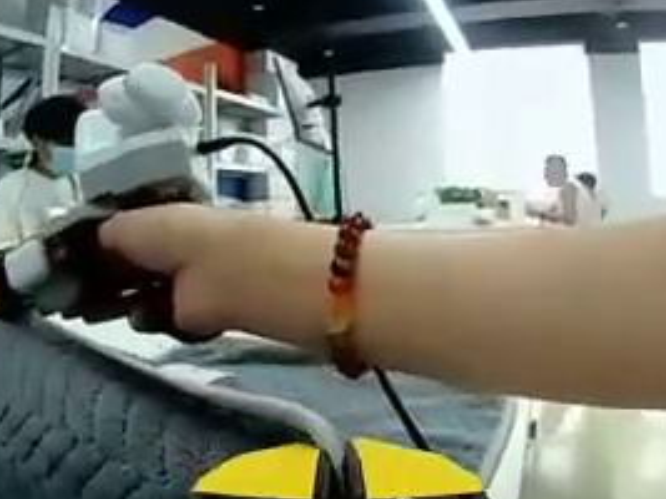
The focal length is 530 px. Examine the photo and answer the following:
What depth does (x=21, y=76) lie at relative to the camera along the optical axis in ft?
8.78

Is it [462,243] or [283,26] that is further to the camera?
[283,26]

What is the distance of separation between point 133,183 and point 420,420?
0.803 ft

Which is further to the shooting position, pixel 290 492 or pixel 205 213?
pixel 205 213

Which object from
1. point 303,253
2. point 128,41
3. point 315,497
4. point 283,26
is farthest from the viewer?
point 283,26

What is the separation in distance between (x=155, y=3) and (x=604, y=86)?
14.670 ft

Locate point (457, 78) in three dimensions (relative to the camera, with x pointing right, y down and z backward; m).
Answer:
(1.310, -1.773, -5.216)

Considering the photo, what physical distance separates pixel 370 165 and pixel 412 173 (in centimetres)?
45.6

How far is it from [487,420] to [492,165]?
16.835 feet

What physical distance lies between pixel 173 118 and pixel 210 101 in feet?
11.87

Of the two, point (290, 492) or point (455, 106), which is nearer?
point (290, 492)

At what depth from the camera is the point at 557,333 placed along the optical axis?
0.578ft

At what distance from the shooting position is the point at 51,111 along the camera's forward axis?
1541mm

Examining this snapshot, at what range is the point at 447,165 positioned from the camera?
5290 millimetres

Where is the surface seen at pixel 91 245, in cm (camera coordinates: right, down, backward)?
(-13.2, 0.0, -26.7)

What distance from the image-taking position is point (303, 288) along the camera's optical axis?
0.22 meters

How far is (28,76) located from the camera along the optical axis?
2.70m

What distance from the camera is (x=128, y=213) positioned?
0.27 m

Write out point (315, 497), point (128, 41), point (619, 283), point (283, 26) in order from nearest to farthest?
1. point (315, 497)
2. point (619, 283)
3. point (128, 41)
4. point (283, 26)

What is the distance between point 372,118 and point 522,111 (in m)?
1.59

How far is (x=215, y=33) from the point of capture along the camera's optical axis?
4.44 meters

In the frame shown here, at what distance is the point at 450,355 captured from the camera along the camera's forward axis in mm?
196

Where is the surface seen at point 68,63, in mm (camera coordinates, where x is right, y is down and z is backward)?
(-1512, -1035, -2605)
